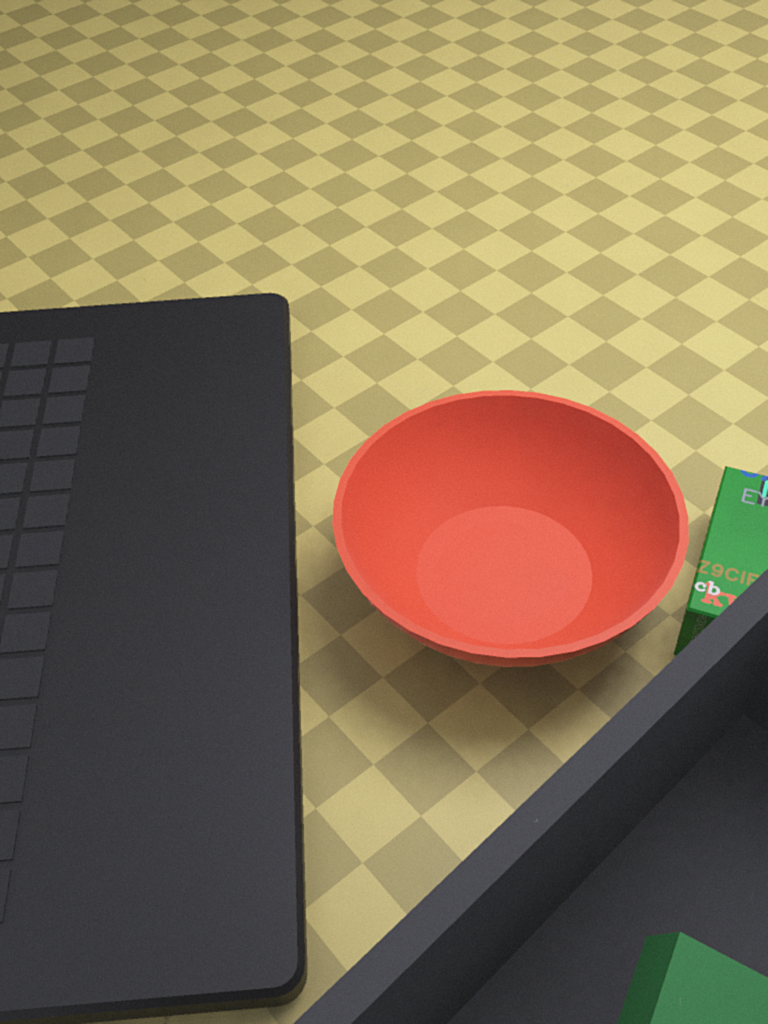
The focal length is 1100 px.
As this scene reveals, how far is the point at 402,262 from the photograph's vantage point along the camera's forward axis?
0.542 m

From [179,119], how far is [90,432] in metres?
0.272

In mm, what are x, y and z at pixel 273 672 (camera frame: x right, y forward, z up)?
(-37, 372, -54)

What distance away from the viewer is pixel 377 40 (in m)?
0.697

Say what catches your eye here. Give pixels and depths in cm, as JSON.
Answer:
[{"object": "bowl", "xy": [510, 526], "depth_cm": 42.1}]

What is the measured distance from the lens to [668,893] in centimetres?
32.6

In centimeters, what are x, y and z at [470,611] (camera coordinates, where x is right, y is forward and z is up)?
(3.1, 39.6, -3.6)

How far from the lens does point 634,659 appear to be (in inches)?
15.14

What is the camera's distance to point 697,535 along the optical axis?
421 millimetres

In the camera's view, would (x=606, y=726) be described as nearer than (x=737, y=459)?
Yes

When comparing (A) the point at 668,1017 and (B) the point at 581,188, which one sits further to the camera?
(B) the point at 581,188

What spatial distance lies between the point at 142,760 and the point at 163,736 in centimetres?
1.0

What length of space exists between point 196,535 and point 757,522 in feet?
0.670

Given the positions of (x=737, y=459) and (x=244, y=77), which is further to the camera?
(x=244, y=77)

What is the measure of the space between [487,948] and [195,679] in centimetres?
13.6

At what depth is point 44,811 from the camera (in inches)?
13.42

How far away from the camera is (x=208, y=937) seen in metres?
0.313

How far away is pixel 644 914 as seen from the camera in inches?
12.70
